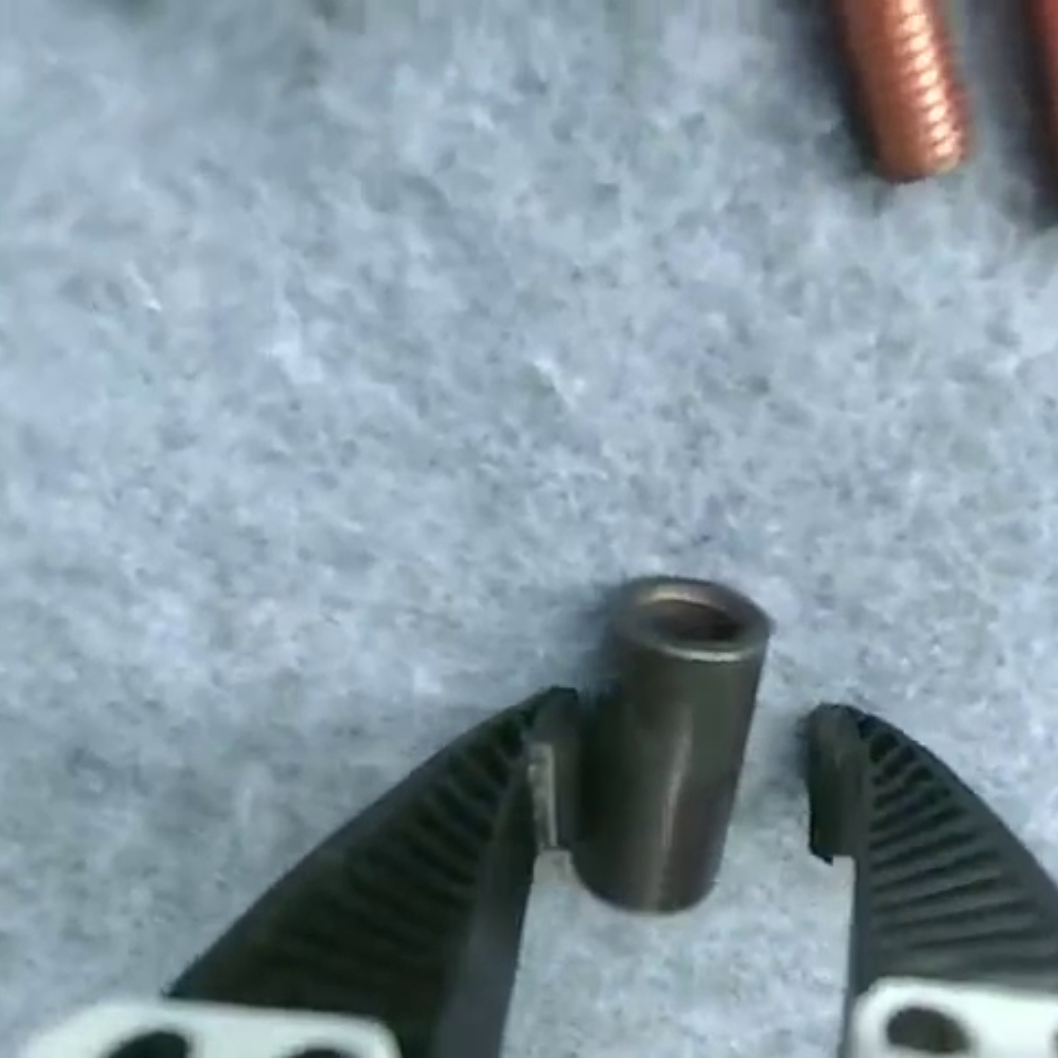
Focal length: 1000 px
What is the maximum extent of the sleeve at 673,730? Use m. 0.037 m.
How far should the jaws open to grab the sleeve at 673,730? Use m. 0.019 m.
